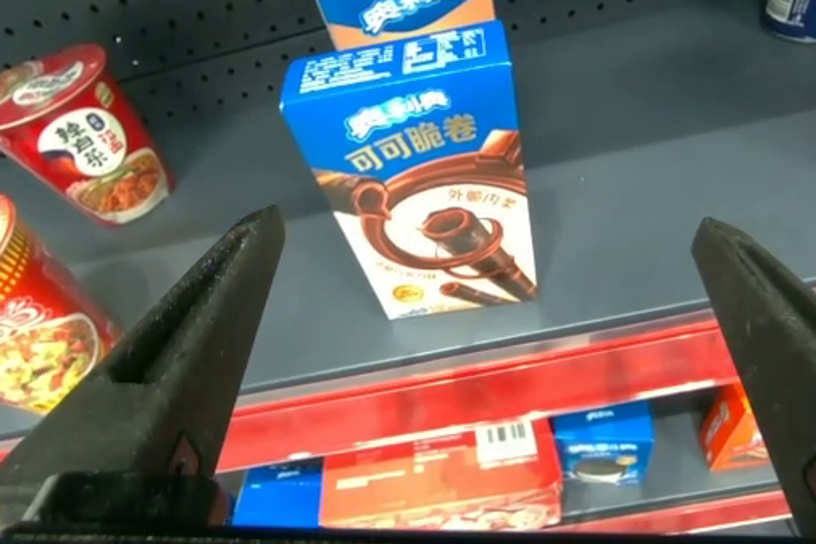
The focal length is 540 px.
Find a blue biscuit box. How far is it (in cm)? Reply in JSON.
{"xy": [399, 107], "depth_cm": 19.6}
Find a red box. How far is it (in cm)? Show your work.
Location: (470, 480)
Opposite edges: (325, 481), (560, 473)
Apparent size = √((560 − 325)² + (481 − 473)²) = 235 px
Real size ≈ 23.1 cm
Depth = focal length × real size ÷ apparent size = 540 × 23.1 ÷ 235 = 53.1 cm
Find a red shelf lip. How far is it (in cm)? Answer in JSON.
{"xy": [660, 357], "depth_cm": 28.3}
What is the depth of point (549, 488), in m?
0.499
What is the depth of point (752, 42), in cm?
41.0
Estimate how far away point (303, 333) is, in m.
0.314
